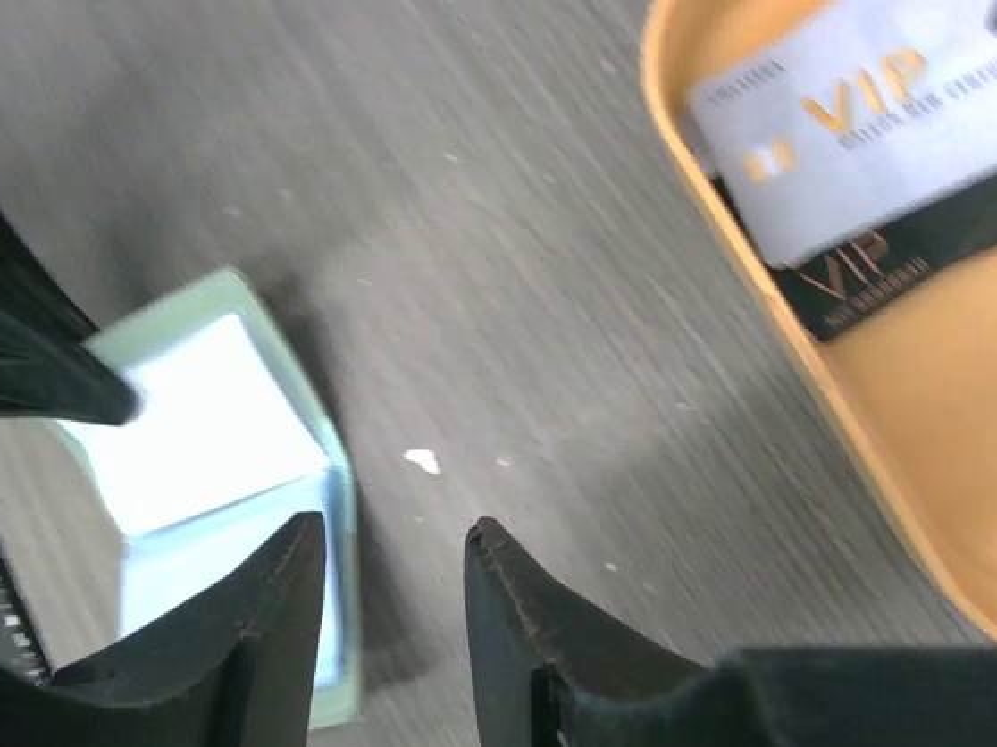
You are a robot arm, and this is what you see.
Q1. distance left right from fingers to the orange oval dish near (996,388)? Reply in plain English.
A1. Something like 5.8 inches to the right.

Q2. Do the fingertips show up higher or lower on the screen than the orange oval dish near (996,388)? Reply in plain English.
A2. The fingertips are lower in the photo.

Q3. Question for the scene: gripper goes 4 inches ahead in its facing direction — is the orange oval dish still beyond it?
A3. No

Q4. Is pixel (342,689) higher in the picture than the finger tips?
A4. No.

